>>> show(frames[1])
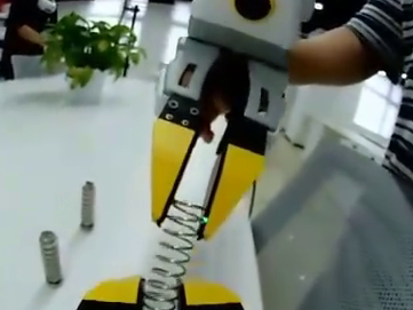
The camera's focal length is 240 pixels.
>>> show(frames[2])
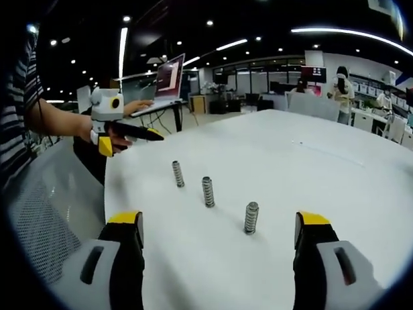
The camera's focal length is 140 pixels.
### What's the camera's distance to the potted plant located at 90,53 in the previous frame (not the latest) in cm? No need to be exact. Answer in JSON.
{"answer_cm": 69}

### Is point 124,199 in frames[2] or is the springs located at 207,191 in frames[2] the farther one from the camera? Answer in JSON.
{"answer": "point 124,199 in frames[2]"}

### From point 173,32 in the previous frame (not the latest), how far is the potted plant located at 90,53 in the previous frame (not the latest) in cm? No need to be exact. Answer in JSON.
{"answer_cm": 397}

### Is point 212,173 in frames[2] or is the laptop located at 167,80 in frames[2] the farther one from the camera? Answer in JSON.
{"answer": "laptop located at 167,80 in frames[2]"}

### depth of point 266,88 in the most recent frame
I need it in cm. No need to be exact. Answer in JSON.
{"answer_cm": 450}

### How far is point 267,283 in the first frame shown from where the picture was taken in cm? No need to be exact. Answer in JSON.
{"answer_cm": 28}

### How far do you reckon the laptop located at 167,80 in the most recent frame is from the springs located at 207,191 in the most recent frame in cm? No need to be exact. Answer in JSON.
{"answer_cm": 72}

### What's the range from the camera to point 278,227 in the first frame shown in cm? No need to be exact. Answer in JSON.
{"answer_cm": 32}

